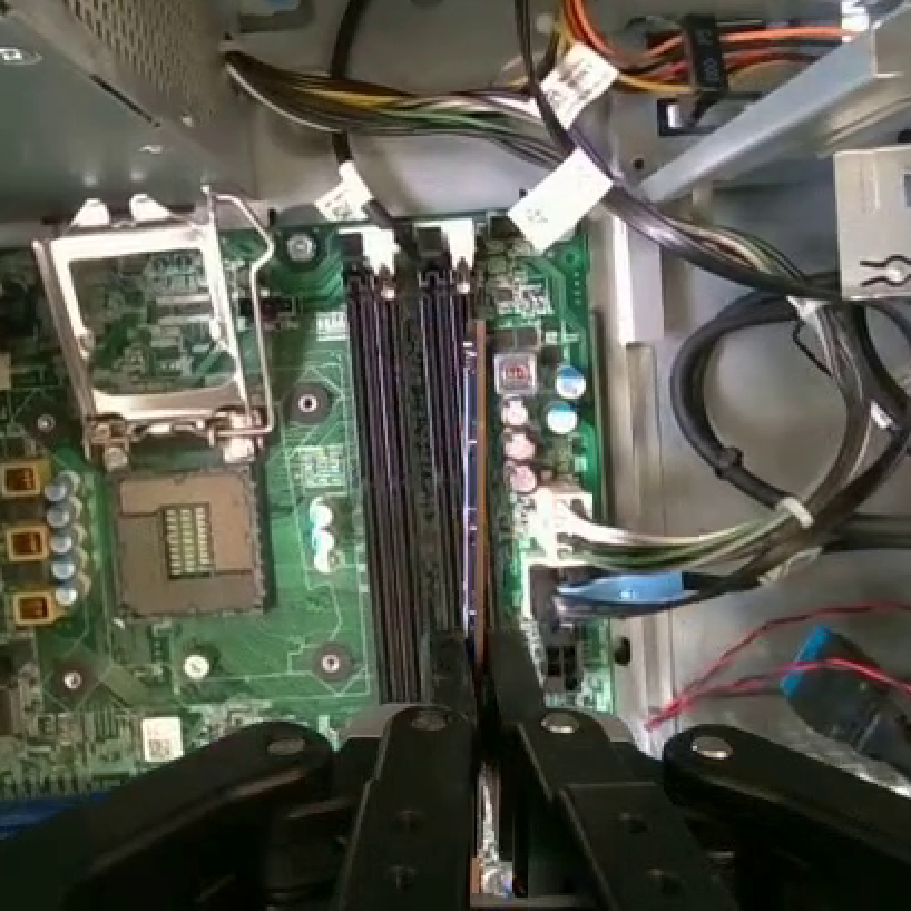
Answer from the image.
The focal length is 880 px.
Let's figure out how wide the open CPU socket at (183, 531) is. Answer in a sentence.
The real width of the open CPU socket at (183, 531) is roughly 40 mm.

Work out how far the green motherboard at (226, 602) is from the open CPU socket at (183, 531). Answer in a sentence.
Measured in 3D, the distance from the green motherboard at (226, 602) to the open CPU socket at (183, 531) is 24 mm.

What is the distance between the camera and the green motherboard at (226, 602)? Answer in a sentence.
The z-distance from the camera to the green motherboard at (226, 602) is 251 mm.

